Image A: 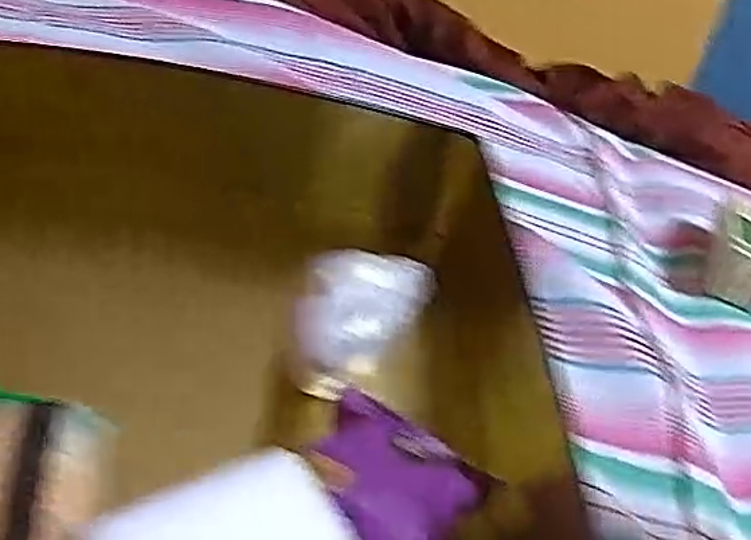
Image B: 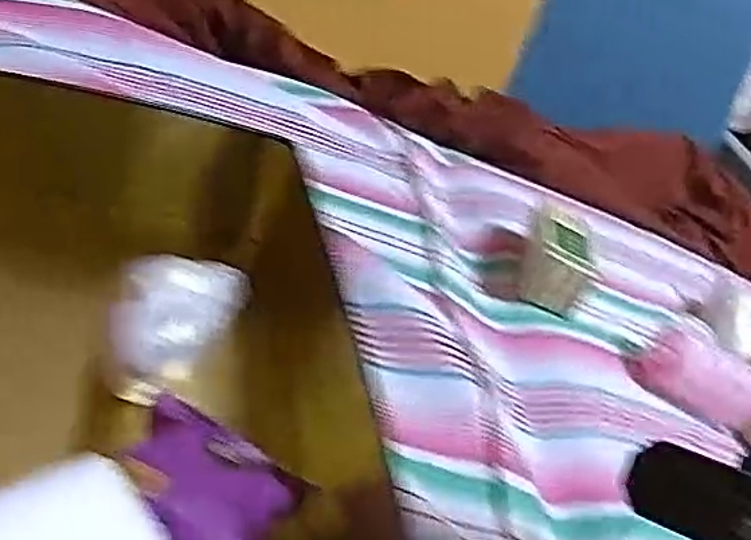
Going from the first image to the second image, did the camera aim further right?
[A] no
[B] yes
[B]
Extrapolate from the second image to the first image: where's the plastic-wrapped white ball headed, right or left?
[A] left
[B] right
[B]
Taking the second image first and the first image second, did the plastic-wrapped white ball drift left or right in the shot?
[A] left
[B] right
[B]
